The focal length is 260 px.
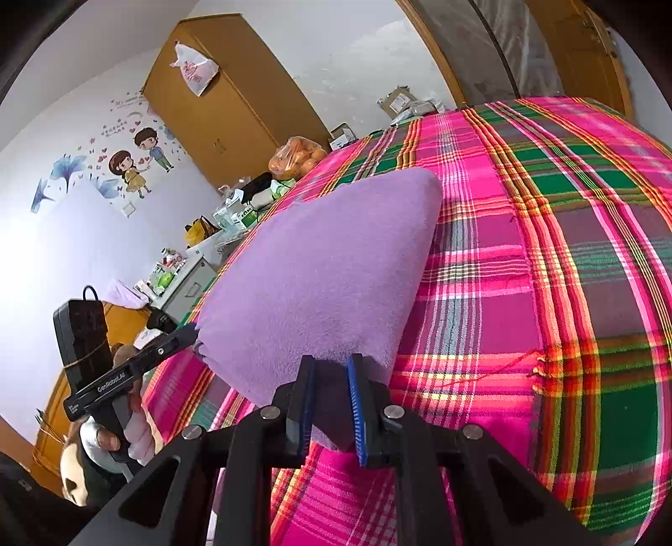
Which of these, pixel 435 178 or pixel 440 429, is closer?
pixel 440 429

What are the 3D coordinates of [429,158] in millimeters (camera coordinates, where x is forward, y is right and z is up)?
(292, 128, 182)

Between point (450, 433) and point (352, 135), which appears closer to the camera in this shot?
point (450, 433)

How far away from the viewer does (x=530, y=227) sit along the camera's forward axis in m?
0.135

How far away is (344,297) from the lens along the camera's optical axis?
0.458 ft

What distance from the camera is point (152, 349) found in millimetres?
186

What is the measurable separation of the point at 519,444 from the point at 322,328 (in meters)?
0.111

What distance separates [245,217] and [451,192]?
103.1 centimetres

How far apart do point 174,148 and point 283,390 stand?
2233 millimetres

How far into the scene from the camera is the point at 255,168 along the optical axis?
1.486 metres

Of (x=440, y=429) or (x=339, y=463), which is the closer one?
(x=440, y=429)

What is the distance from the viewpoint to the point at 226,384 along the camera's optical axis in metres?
0.195

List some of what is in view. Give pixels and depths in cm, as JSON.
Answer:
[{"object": "plaid cover", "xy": [546, 251], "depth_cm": 11.7}, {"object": "purple cloth", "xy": [327, 273], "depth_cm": 15.6}, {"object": "wardrobe", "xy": [226, 109], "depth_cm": 116.8}]

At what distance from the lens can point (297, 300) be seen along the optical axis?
15.3 centimetres

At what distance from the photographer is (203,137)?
4.593ft

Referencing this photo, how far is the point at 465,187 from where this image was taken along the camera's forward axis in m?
0.204

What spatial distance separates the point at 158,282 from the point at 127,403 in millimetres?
1388

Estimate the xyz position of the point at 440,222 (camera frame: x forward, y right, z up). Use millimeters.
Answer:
(190, 87, 59)
